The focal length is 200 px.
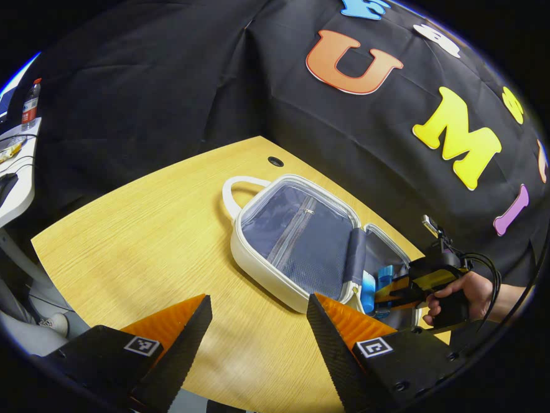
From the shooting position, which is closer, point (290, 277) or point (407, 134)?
point (290, 277)

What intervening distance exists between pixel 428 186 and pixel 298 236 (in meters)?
0.569

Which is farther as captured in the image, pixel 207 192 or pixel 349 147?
pixel 349 147

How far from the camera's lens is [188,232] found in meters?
0.272

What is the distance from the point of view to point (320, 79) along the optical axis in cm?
51.3

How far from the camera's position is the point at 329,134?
610 millimetres

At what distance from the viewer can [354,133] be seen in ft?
1.885

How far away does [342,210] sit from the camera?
1.411ft

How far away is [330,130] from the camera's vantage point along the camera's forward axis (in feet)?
1.972

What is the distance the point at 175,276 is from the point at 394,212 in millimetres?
729

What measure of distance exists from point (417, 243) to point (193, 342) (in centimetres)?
86.8

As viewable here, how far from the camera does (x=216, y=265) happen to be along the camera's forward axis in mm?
256

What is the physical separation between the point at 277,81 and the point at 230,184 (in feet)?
1.709

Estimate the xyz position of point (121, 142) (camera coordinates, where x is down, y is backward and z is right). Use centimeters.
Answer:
(-25.5, -48.6, -51.4)

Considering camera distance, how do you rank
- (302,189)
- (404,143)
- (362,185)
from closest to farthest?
(302,189)
(404,143)
(362,185)

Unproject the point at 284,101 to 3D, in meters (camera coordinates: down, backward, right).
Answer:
(-0.413, -0.597, 0.036)

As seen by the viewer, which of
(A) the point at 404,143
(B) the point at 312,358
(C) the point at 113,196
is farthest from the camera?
(A) the point at 404,143

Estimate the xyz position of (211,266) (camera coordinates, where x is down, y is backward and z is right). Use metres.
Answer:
(0.094, -0.250, -0.087)

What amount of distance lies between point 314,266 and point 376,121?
0.551 meters

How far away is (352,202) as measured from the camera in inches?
24.83

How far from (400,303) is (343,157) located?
1.752ft

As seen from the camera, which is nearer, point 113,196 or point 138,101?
point 113,196

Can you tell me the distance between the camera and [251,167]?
0.489 meters
